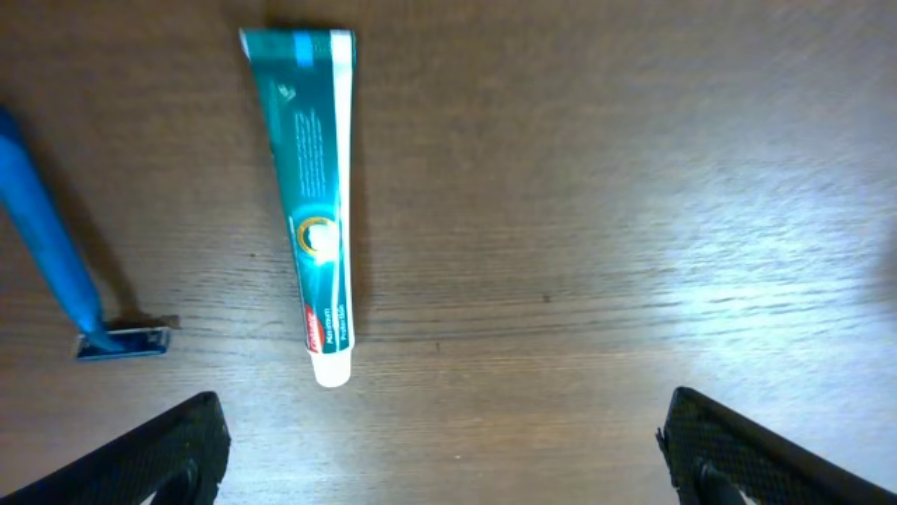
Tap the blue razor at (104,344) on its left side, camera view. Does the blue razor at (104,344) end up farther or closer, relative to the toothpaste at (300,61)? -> closer
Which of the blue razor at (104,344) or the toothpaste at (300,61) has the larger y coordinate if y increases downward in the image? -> the blue razor
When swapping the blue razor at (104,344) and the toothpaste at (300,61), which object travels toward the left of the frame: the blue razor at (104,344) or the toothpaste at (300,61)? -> the toothpaste
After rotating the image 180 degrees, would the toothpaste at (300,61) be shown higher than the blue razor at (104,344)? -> no
